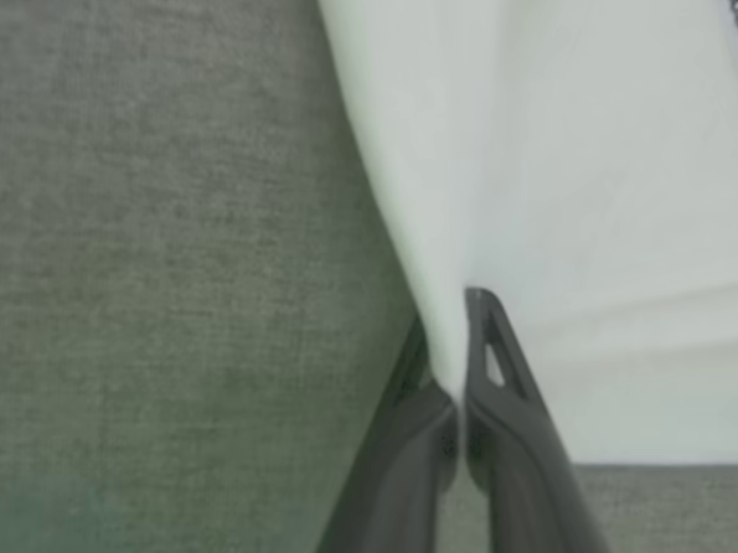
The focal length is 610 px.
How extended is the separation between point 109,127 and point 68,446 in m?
0.054

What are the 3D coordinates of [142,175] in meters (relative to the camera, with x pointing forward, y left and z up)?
(0.105, 0.037, 0.017)

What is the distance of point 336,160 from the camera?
0.112m

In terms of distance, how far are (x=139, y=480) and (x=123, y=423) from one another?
0.011m

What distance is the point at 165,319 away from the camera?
0.108m

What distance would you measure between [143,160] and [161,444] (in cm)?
4.9

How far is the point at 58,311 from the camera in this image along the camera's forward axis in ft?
0.343

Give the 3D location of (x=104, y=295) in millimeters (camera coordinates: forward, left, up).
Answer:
(106, 43, -3)

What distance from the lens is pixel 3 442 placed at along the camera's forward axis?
4.12 inches

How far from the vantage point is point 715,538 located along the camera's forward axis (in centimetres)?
15.5

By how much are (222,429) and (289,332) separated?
0.067 ft

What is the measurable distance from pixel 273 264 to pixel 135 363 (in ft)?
0.092

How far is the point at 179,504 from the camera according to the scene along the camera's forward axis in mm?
112

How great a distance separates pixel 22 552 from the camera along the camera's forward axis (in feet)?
0.351

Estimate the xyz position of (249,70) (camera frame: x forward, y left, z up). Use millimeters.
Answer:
(107, 20, 36)

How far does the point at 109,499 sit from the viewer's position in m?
0.109

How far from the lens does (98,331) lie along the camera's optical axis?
0.106 meters

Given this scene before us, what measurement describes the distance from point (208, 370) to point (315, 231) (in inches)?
1.20
